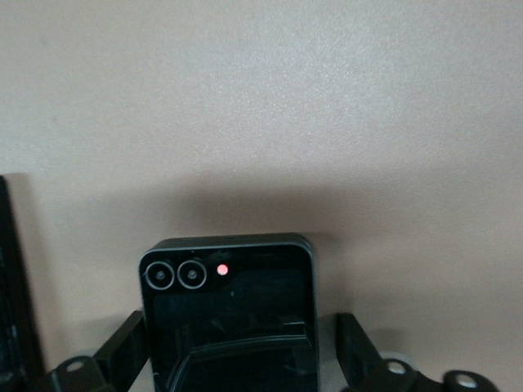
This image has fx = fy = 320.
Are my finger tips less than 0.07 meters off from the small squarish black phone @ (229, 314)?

yes

